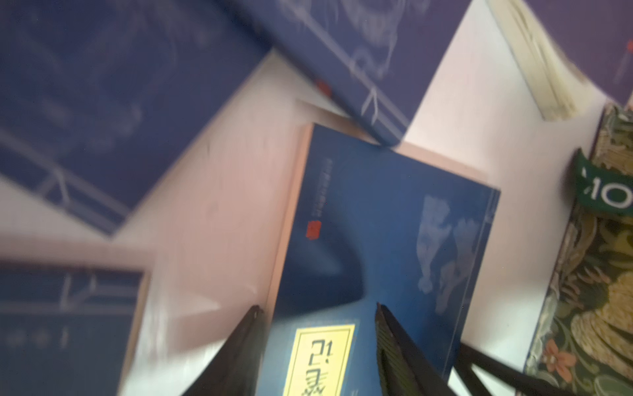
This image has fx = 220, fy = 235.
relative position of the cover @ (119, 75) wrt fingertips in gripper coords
Left 2.2 inches, up 3.5 inches and forward 0.3 inches
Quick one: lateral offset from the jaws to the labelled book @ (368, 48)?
Right 0.7 inches
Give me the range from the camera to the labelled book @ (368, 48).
About 3.1 inches
